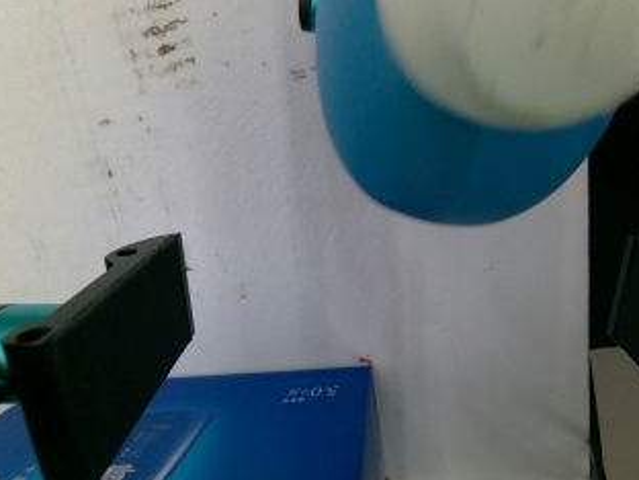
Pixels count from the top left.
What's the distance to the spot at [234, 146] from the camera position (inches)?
10.9 in

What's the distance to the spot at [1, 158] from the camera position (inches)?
12.0 in

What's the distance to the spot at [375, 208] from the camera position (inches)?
10.7 in

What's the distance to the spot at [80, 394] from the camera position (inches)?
2.6 in

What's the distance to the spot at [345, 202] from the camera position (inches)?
10.8 in

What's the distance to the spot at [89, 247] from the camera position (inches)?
12.2 in

